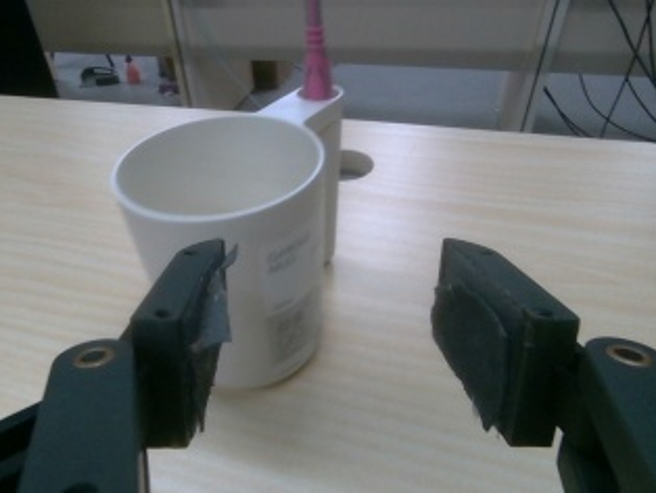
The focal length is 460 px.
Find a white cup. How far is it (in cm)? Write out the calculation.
Pixel: (222, 176)
Opposite edges: (198, 121), (298, 367)
Size in pixels = sqrt((298 - 198)**2 + (367 - 121)**2) = 266 px
True size ~ 11.3 cm
Depth = focal length * true size / size in pixels = 460 * 11.3 / 266 = 19.5 cm
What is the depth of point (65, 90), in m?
2.367
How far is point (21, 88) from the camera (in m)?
1.311
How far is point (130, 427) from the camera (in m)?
0.054
